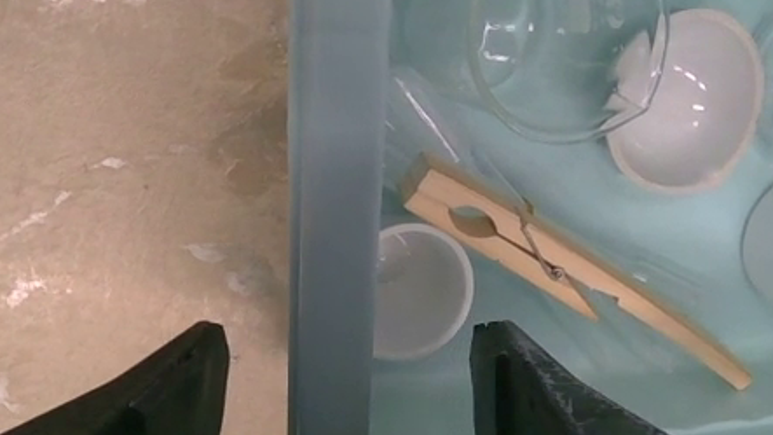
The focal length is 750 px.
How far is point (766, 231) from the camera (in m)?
0.287
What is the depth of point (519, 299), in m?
0.277
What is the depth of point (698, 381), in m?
0.310
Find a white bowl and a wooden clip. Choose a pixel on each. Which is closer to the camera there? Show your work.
White bowl: pixel (677, 147), depth ~ 27.2 cm
Wooden clip: pixel (492, 222), depth ~ 24.1 cm
Depths: 24.1 < 27.2
Closer: wooden clip
